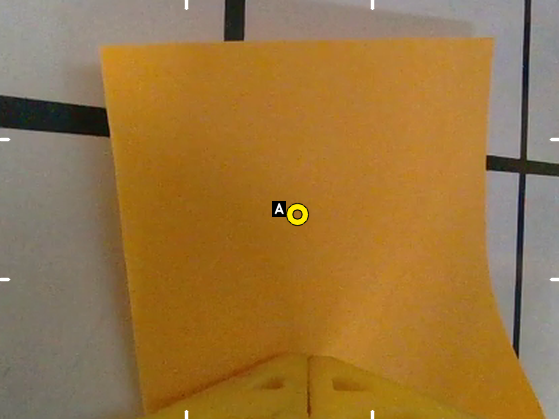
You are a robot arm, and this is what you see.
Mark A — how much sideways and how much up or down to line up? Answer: Left: 1 mm, up: 27 mm.
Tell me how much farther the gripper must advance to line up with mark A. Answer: 13 mm.
